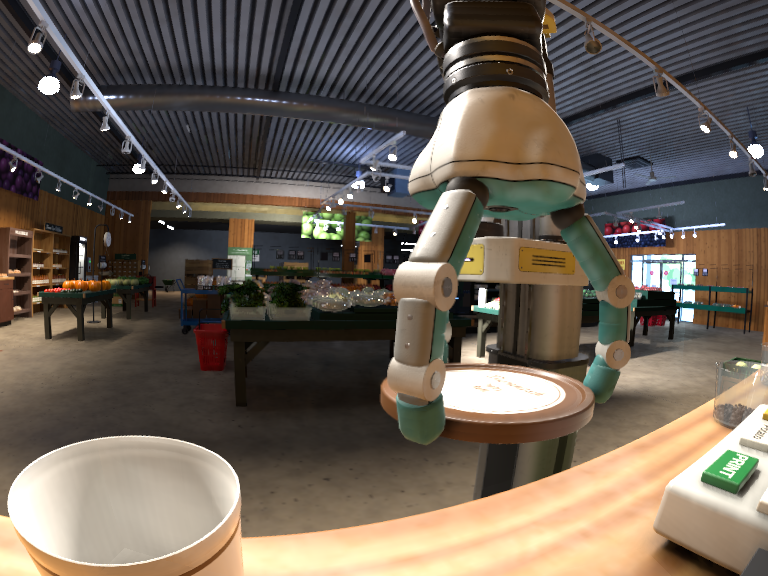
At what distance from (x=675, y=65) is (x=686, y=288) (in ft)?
23.53

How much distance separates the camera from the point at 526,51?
16.2cm

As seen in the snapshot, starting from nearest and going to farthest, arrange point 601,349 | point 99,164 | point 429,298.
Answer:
point 429,298
point 601,349
point 99,164

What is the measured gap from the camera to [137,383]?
3081mm

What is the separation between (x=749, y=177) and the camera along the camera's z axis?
729.6 cm

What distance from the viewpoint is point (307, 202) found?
1368.7 centimetres

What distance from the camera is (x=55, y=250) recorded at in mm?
7010

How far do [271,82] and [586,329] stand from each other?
8632 millimetres

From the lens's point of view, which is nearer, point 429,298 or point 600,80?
point 429,298

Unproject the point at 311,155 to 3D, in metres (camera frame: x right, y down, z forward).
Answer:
(-2.147, -3.925, 10.789)

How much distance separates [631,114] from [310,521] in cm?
836.5

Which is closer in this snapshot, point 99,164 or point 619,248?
point 99,164

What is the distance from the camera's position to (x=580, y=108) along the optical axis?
6.31 meters

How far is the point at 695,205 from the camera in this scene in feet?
30.41

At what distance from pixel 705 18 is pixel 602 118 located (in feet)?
12.65

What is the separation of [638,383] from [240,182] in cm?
1317.3

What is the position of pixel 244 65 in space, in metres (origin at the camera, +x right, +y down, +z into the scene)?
(-2.331, -3.717, 5.388)

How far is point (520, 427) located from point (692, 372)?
5562 mm

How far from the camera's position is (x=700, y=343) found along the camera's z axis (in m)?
5.90

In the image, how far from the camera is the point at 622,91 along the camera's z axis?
5.28 m

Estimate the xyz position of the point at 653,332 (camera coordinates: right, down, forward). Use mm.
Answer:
(6490, 1072, 7640)

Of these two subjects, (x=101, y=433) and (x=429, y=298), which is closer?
(x=429, y=298)

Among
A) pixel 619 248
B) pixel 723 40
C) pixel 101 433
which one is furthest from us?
pixel 619 248
